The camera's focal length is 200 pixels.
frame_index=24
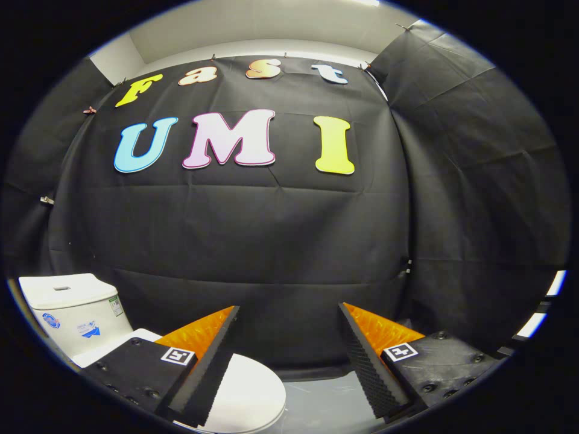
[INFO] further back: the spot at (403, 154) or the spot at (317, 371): the spot at (403, 154)
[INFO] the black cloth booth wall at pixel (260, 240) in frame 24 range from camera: 65.4 cm
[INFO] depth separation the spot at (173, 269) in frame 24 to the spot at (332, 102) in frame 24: 20.4 cm
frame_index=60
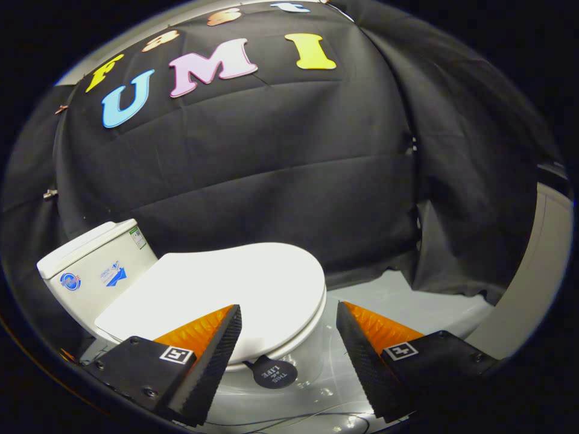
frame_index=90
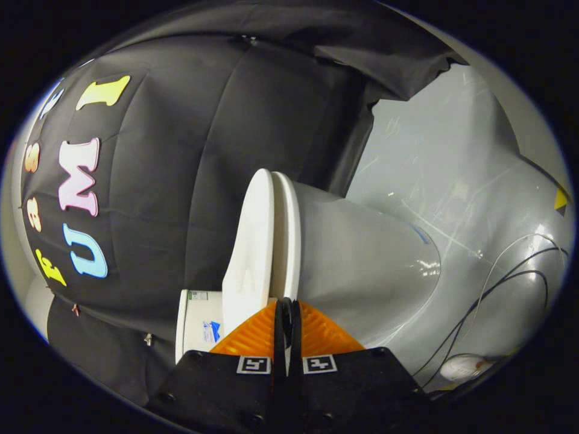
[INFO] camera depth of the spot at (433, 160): 42.2 cm
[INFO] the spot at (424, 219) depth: 43.6 cm
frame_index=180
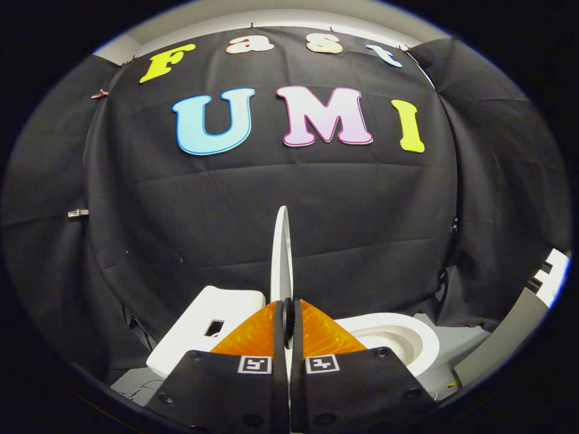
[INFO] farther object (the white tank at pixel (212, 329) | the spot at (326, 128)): the spot at (326, 128)
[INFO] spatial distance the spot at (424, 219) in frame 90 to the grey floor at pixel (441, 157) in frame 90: 20.8 cm
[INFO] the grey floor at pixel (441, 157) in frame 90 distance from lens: 40.0 cm
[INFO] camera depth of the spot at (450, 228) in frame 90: 35.9 cm
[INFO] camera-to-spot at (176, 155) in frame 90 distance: 57.2 cm
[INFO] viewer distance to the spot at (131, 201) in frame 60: 63.4 cm
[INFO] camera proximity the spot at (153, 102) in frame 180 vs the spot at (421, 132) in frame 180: the spot at (153, 102) in frame 180
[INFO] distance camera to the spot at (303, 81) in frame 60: 57.5 cm
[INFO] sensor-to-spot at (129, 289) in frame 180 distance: 65.4 cm
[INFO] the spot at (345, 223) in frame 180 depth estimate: 74.8 cm
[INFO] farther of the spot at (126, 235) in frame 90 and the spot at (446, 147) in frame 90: the spot at (126, 235) in frame 90
